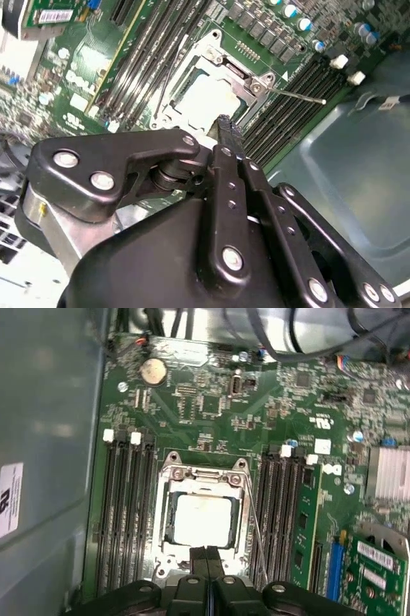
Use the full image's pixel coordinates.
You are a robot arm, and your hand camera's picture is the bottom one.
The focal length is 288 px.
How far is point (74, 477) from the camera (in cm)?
19.6
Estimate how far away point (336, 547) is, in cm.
23.0
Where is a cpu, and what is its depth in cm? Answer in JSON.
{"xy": [201, 518], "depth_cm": 22.5}
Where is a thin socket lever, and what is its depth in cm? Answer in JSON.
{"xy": [256, 524], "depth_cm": 23.1}
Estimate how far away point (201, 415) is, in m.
0.23
